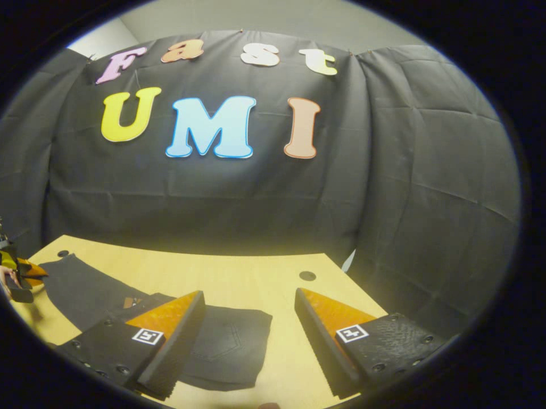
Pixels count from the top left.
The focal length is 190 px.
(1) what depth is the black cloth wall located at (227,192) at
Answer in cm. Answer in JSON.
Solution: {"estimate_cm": 73}
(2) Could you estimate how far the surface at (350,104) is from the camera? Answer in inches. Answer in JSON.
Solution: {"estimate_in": 30}
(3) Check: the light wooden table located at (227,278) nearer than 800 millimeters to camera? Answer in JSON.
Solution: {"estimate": true}
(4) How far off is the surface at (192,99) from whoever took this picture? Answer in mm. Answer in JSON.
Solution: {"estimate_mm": 621}
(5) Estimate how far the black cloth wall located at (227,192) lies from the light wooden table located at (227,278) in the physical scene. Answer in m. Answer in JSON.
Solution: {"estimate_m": 0.38}
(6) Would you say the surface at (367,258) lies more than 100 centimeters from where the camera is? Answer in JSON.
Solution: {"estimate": false}
